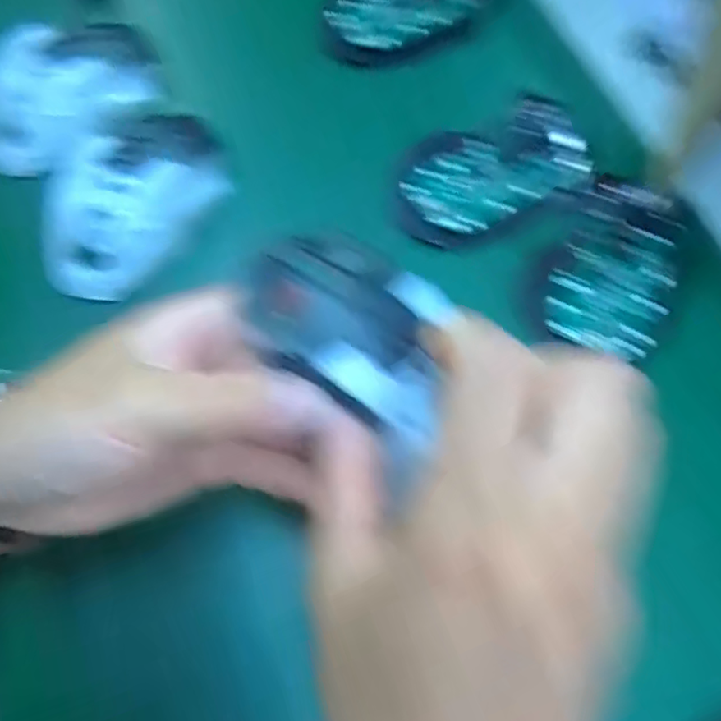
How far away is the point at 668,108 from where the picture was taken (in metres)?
0.33

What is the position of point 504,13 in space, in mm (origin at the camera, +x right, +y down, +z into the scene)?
(94, -227, 377)

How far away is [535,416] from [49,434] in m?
0.13

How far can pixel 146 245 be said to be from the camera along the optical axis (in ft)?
0.96

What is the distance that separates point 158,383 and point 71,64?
0.807ft

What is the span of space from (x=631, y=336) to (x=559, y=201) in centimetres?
8.4

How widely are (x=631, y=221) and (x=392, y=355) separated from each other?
19.8 centimetres

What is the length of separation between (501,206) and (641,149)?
82 millimetres

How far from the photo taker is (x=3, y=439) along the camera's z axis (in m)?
0.17

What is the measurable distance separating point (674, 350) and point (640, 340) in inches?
0.66

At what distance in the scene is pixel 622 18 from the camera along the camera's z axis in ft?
1.19

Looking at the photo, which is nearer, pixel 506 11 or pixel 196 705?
pixel 196 705

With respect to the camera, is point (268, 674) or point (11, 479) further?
point (268, 674)

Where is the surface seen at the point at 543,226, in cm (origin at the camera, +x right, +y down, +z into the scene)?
(9.8, -7.2, 31.1)

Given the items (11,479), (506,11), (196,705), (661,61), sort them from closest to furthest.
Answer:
(11,479), (196,705), (661,61), (506,11)

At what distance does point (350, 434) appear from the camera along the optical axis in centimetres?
17.5

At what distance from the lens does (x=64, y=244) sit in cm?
29.8

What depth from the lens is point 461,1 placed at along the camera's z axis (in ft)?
1.23

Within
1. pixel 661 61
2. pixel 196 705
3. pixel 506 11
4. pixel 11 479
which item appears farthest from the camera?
pixel 506 11

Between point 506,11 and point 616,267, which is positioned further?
point 506,11

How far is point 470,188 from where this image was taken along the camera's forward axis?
0.32 m

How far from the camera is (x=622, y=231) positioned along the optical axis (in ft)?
1.00

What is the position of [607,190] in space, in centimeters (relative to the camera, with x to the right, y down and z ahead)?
(13.1, -9.1, 30.7)
